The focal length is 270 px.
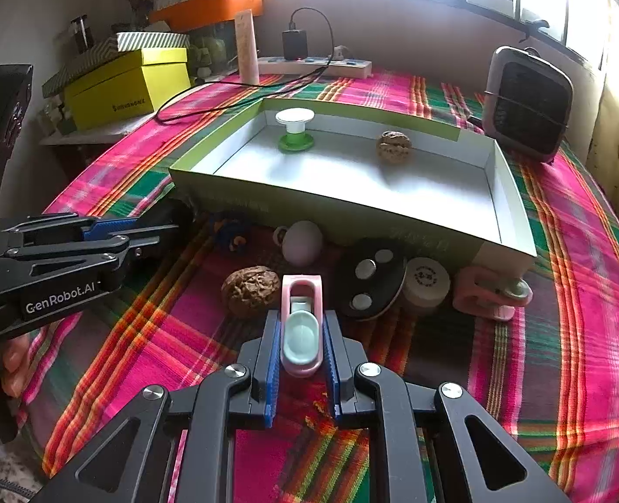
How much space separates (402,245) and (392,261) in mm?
17

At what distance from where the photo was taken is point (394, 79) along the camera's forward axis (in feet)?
1.387

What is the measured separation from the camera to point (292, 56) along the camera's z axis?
438mm

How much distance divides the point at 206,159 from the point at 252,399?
19.4 centimetres

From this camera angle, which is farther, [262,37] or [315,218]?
[262,37]

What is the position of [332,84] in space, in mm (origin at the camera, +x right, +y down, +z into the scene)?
(40, -274, 379)

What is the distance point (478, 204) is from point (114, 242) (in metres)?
0.247

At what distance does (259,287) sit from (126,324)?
0.301 feet

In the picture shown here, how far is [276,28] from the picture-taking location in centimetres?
52.4

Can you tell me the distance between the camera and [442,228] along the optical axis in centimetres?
12.0

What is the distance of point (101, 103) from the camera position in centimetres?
35.8

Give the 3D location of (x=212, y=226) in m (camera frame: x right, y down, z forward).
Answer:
(-0.062, -0.016, 0.164)

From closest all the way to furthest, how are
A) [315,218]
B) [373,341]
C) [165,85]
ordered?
[373,341]
[315,218]
[165,85]

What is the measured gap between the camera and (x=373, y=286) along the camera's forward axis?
0.121 m

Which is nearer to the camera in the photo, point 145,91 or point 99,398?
point 99,398

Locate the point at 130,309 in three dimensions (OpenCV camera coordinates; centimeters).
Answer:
(-11.1, 3.6, 13.8)

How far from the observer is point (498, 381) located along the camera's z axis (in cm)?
10.3

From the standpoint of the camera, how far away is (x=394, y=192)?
193mm

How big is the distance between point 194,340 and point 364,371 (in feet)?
0.305

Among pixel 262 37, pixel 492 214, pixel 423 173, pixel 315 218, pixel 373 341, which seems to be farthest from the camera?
pixel 262 37

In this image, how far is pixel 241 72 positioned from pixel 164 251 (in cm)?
39.0

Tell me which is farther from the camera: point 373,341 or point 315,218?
point 315,218

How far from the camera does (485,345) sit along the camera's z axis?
0.386ft
